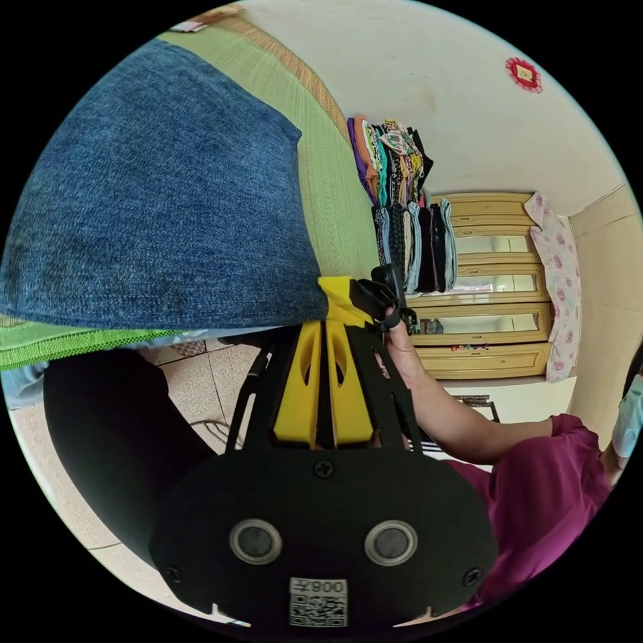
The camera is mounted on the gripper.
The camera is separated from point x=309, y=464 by 2 inches.
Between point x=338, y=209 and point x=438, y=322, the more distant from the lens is point x=438, y=322.
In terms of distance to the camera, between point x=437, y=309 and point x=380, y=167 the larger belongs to point x=437, y=309.
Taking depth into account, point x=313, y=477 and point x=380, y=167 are 53 inches apart.
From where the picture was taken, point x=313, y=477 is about 2 inches away.
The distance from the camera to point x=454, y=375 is 81 inches.
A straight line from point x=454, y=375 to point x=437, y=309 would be 35 inches long.
